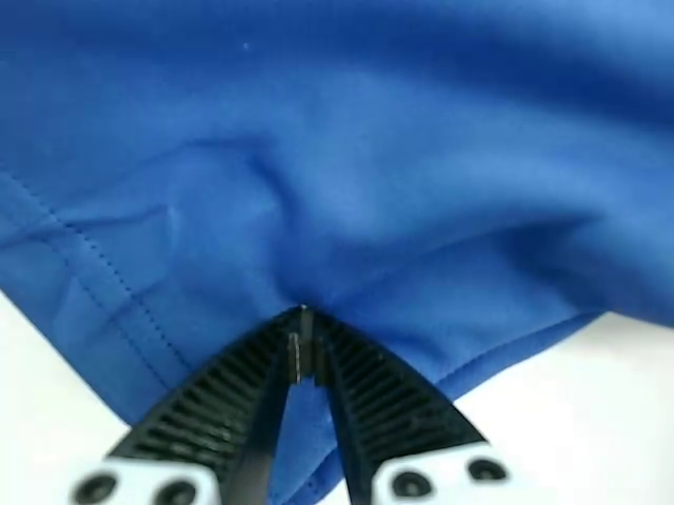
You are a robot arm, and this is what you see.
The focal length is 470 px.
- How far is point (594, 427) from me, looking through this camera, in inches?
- around 5.2 inches
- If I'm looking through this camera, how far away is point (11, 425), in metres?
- around 0.136 metres
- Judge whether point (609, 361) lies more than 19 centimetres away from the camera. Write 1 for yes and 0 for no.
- 0
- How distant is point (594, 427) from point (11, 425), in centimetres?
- around 16.4 centimetres
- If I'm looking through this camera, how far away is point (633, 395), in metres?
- around 0.127 metres
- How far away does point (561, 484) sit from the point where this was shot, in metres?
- around 0.139 metres
